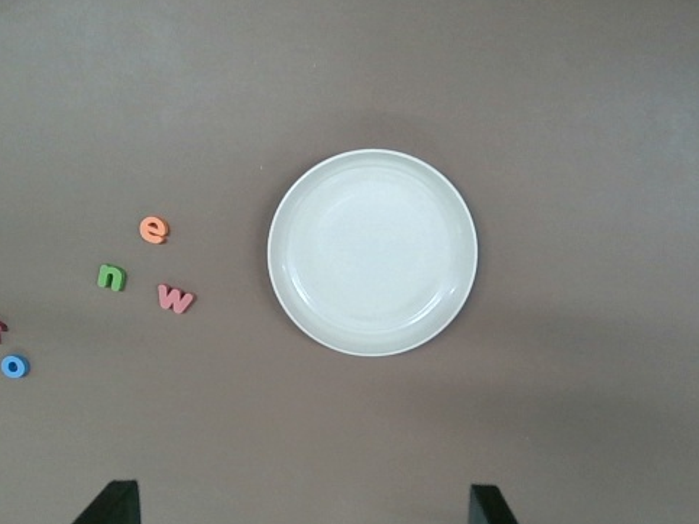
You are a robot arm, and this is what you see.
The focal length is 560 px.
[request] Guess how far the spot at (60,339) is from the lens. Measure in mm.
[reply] 583 mm or so.
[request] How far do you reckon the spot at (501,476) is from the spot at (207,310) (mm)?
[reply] 360 mm
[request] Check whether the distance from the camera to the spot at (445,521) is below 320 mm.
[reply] no
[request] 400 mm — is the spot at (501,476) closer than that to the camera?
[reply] no
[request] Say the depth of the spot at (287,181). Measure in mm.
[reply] That's 550 mm.
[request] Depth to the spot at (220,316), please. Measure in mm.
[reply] Looks like 574 mm.
